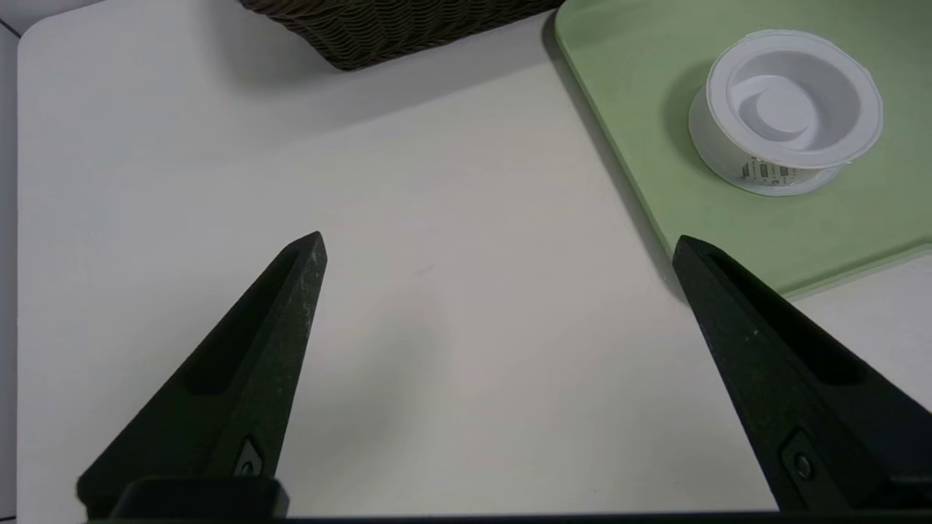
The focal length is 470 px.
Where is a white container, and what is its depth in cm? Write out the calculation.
Position in the image: (788, 104)
Edges: (735, 185), (835, 46)
Apparent size = sqrt((835 - 735)^2 + (185 - 46)^2) = 171 px
Real size ≈ 11.0 cm
Distance from the camera = focal length * real size / apparent size = 470 * 11.0 / 171 = 30.2 cm
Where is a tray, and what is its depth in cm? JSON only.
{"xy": [642, 46], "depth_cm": 36.0}
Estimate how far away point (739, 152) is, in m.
0.30
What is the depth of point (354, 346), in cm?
29.9
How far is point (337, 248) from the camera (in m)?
0.32
